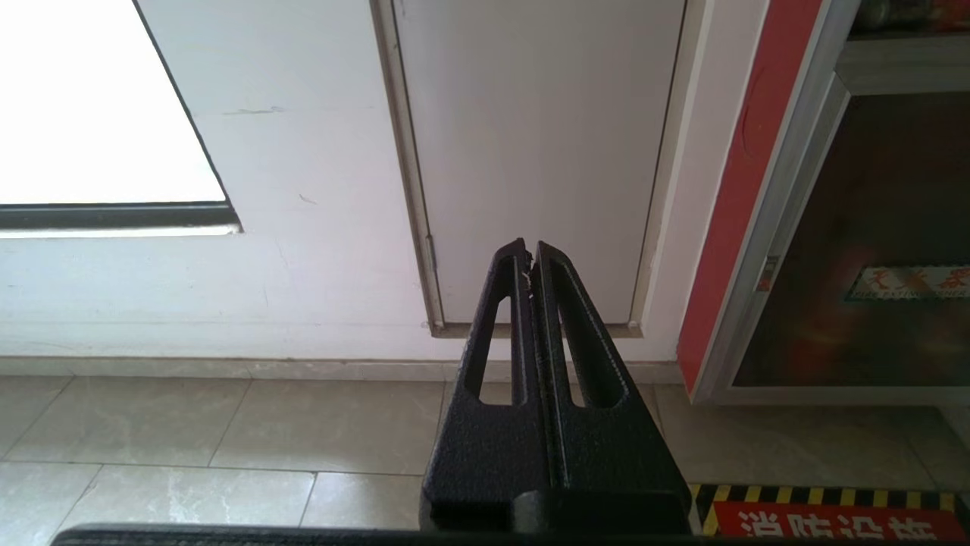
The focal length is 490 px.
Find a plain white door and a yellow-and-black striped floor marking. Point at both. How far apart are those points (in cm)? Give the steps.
Plain white door: pixel (538, 152), depth ≈ 101.2 cm
Yellow-and-black striped floor marking: pixel (826, 508), depth ≈ 110.3 cm
Gap across the image ≈ 102.8 cm
Depth gap = 110.3 - 101.2 = 9.1 cm
Distance = √(gap across the image² + depth gap²) = √(102.8² + 9.1²) = 103.2 cm
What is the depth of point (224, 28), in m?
0.867
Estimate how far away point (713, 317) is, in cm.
102.1
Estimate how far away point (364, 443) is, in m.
1.295
